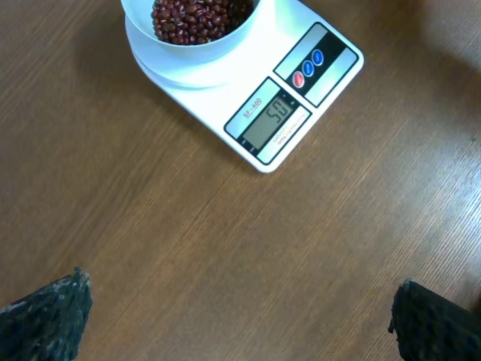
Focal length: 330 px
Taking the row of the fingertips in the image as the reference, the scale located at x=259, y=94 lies above it.
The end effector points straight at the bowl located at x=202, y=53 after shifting 3.6 cm left and 4.9 cm up.
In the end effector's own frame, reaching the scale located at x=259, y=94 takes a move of 1.1 cm right, 1.0 cm up and 24.4 cm forward.
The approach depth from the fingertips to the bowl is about 21.6 cm.
